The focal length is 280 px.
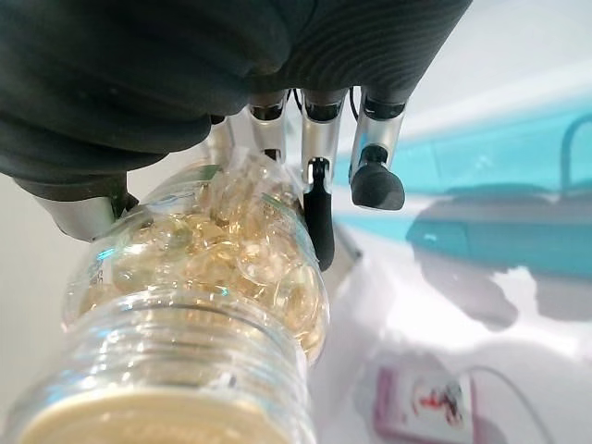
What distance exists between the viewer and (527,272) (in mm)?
249

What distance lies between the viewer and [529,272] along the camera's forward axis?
0.814ft

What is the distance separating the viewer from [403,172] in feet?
0.89

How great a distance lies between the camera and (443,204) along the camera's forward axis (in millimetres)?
260

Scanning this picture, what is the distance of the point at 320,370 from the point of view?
1.314ft

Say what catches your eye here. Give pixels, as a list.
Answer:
- bottle [214,278]

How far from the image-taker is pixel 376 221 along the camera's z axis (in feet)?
1.15
